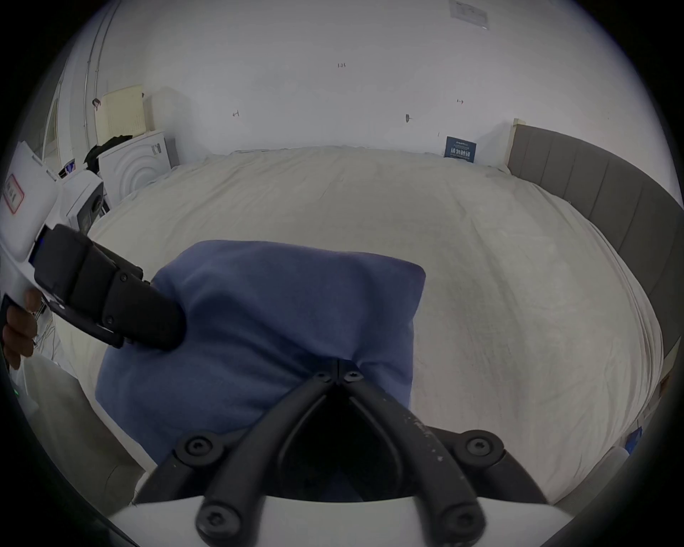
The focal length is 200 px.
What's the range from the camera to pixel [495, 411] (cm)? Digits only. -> 9.1
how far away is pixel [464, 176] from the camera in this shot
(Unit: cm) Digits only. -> 47.1
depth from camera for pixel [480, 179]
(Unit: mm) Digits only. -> 464
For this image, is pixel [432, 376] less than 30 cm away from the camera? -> Yes
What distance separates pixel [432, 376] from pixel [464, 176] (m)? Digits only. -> 0.578
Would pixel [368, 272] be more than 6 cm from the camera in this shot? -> Yes
